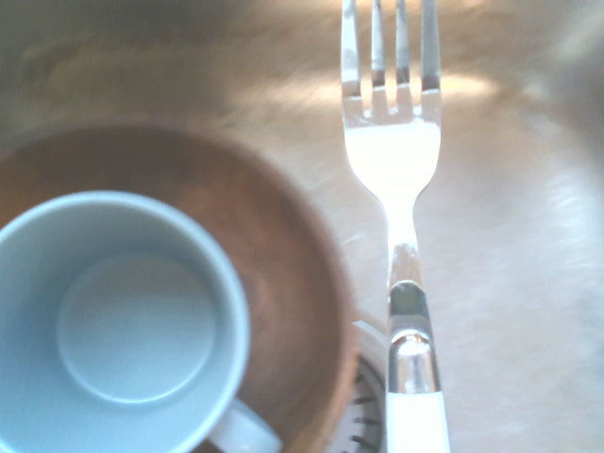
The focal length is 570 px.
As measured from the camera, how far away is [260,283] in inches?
10.84

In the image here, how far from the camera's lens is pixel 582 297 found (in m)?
0.294

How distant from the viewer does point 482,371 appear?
0.284m

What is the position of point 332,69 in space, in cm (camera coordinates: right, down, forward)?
(1.5, -7.9, 29.7)

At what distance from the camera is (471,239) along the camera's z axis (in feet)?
0.977

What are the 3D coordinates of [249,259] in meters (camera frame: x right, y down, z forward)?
(-0.026, 0.018, 0.274)

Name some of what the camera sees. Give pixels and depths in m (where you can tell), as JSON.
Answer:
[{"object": "fork", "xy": [394, 169]}, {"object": "brown bowl", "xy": [283, 242], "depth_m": 0.264}]

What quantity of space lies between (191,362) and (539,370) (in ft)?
0.557

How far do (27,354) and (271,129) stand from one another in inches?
5.98

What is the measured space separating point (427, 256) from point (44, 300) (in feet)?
0.591

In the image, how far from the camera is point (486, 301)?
0.956 ft

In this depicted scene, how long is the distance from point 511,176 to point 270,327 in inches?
5.92

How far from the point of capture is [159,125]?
9.59 inches

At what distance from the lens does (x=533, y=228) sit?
30.1cm

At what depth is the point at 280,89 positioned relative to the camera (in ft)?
0.979
